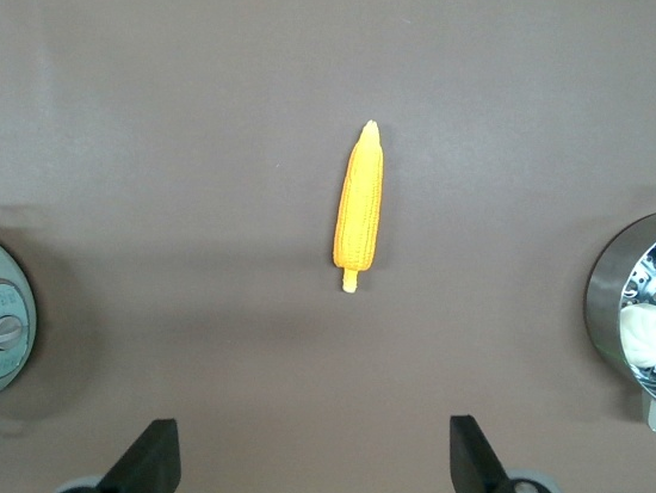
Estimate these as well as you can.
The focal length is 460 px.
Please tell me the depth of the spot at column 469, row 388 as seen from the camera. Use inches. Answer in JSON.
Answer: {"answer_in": 23.8}
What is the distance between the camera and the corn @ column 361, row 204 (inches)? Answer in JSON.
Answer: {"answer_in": 21.4}
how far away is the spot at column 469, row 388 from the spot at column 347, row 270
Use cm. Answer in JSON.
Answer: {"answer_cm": 23.2}
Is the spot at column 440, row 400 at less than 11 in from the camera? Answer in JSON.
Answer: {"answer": false}
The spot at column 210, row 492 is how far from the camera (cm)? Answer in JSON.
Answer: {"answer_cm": 65.4}
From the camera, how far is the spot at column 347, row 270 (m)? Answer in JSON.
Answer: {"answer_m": 0.572}
